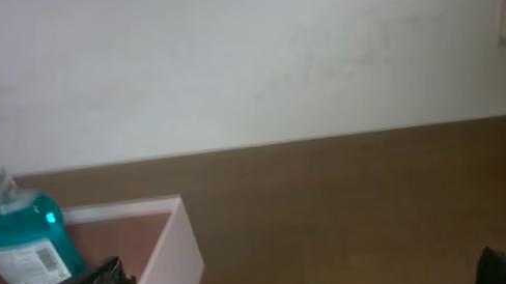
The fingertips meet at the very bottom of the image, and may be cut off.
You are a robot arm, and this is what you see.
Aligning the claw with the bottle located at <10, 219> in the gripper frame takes 22.9 cm left and 9.4 cm down.
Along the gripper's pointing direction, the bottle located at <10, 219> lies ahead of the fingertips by 15.3 cm.
